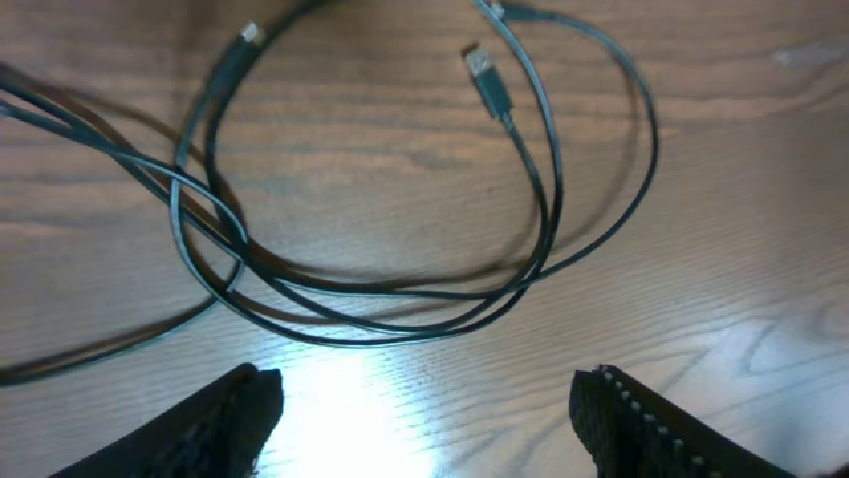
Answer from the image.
Which way, up or down in the wrist camera picture, should the jaws move so they point straight at the small plug at (487, 80)?
Up
Measured only along the gripper's pointing direction, how far away from the fingertips is the small plug at (487, 80)?
0.192 meters
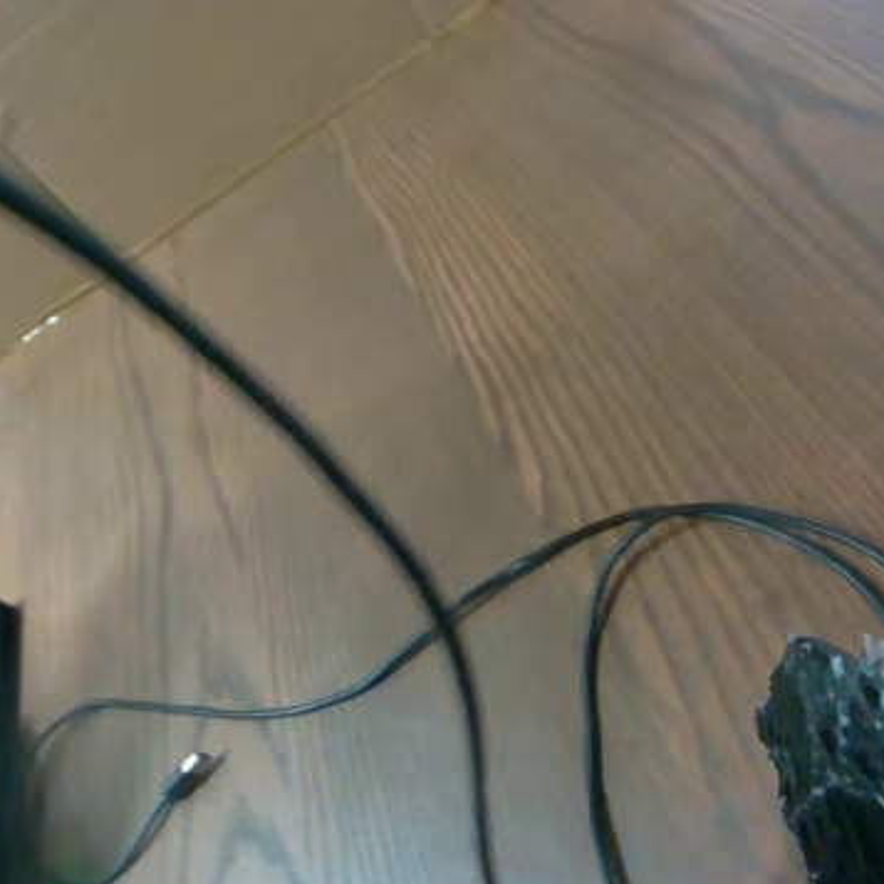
Which way, up or down in the wrist camera picture, should the jaws move so they point straight at the small plug at (199, 763)?
Down
Measured only along the gripper's pointing direction, how far away from the fingertips is the small plug at (199, 763)?
0.265 meters
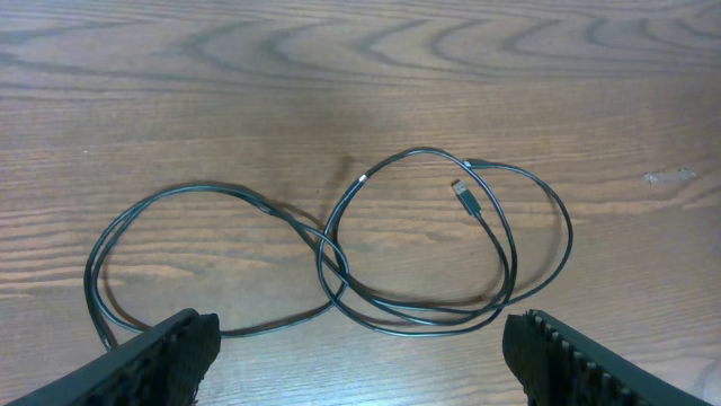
Measured only along the gripper's pointing direction, how far away from the fingertips is the small plug at (466, 197)?
0.305 meters
